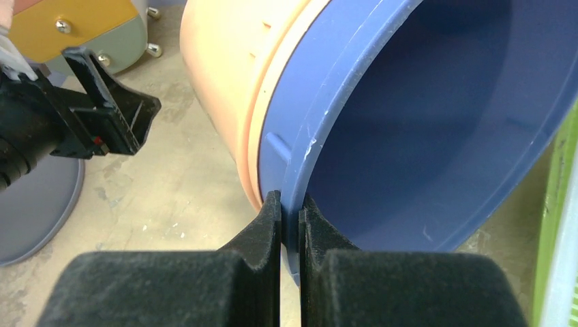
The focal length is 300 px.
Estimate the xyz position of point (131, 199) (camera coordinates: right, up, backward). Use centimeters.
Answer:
(-26.3, -5.2, -47.1)

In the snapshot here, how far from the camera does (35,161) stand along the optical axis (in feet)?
0.760

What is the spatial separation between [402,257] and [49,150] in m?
0.305

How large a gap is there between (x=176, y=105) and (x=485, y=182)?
484 millimetres

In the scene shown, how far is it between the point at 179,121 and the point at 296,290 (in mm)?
343

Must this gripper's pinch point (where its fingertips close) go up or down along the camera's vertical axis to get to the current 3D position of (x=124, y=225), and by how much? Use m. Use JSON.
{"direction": "down", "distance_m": 0.075}

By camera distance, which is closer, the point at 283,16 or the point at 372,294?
the point at 372,294

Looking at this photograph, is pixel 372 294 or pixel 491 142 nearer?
pixel 372 294

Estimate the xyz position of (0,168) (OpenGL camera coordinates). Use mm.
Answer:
(-211, -1, -209)

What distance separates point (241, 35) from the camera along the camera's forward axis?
14.5 centimetres

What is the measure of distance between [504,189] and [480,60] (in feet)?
0.306

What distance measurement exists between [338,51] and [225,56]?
0.081m

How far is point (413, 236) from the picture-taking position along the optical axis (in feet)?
0.714

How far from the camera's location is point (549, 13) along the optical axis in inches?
6.34

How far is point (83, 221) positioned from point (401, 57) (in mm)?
538

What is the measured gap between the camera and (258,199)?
15.4 centimetres

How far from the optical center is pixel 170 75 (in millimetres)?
563

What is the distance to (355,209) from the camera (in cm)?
21.1

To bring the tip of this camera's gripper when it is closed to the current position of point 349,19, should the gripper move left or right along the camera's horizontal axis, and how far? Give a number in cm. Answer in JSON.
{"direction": "right", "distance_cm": 2.0}

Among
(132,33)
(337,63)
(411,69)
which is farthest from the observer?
(132,33)

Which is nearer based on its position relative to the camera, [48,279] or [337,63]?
[337,63]

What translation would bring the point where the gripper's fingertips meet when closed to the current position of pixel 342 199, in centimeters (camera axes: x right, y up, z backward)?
(3.5, -0.7, -5.8)

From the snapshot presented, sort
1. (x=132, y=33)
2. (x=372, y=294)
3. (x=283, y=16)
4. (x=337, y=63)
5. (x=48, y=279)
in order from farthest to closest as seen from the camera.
(x=132, y=33) → (x=48, y=279) → (x=283, y=16) → (x=337, y=63) → (x=372, y=294)

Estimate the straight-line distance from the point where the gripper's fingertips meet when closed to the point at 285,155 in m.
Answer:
0.039

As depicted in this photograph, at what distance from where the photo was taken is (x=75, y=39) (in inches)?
19.93

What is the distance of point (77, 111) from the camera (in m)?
0.254

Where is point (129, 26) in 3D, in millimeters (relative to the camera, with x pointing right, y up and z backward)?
(-291, 249, -512)
